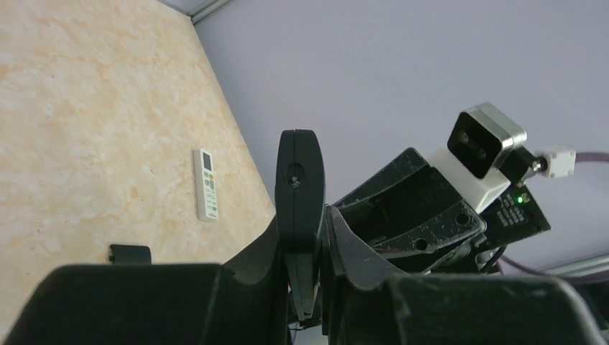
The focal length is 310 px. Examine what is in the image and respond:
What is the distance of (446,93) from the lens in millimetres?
779

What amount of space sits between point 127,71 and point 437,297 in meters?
0.643

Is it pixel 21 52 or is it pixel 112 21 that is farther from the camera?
pixel 112 21

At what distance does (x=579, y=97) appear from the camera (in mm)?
710

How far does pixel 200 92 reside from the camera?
0.749 metres

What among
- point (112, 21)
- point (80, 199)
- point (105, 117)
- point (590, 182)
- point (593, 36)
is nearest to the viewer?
point (80, 199)

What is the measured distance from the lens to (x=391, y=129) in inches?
32.58

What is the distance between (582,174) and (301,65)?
2.462 feet

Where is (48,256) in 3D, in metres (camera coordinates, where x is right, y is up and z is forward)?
(-0.281, -0.090, 0.330)

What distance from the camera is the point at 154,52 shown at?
2.100 feet

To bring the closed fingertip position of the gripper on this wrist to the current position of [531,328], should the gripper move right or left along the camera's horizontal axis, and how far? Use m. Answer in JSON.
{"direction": "right", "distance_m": 0.022}

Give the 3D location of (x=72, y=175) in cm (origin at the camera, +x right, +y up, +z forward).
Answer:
(-29.9, -0.3, 38.7)

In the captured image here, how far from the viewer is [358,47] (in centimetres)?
81.5

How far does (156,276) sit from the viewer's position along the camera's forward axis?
0.033m

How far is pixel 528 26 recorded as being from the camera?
0.712 m

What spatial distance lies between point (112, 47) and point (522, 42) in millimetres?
869

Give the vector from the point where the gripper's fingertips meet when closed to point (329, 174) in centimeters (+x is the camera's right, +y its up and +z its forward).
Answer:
(5.8, 1.5, 73.8)

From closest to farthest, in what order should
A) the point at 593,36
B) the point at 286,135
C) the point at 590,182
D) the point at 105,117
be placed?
the point at 286,135 < the point at 105,117 < the point at 593,36 < the point at 590,182

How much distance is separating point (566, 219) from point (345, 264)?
0.926 metres

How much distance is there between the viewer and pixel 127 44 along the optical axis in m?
0.576

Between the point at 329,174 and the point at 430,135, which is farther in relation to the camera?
the point at 329,174

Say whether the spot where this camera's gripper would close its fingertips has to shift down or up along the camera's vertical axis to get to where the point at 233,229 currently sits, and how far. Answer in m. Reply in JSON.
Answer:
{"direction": "down", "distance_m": 0.102}

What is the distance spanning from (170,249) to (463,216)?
43.3 centimetres

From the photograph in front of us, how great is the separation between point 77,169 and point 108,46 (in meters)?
0.255

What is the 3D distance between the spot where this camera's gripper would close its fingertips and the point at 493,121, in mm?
154

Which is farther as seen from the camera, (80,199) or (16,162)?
(80,199)

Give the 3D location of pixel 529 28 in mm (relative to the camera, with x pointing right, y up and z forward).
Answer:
(512, 335, 713)
